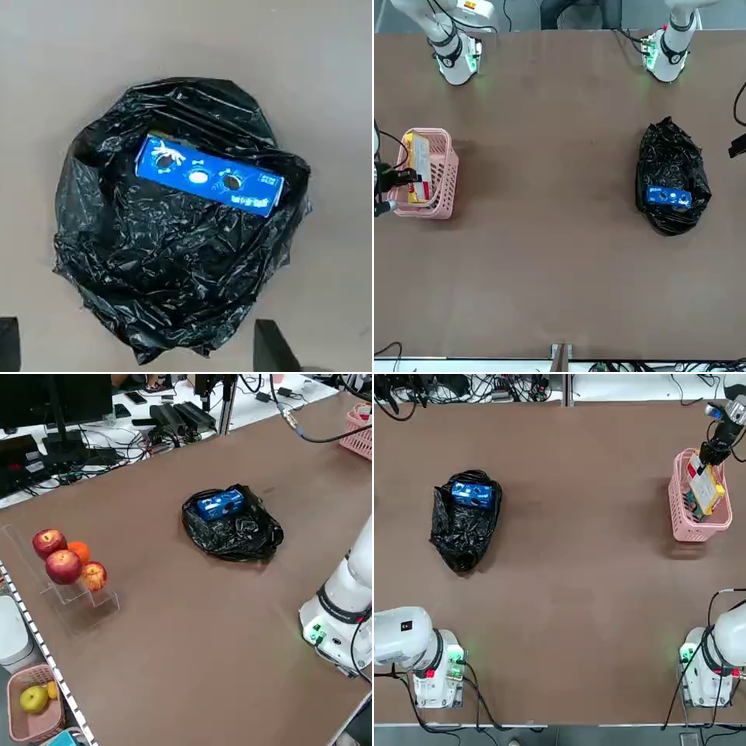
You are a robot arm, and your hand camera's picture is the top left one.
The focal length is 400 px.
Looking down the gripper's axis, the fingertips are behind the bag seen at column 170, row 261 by 41.2cm.
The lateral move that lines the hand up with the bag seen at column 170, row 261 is 1.6cm to the right.
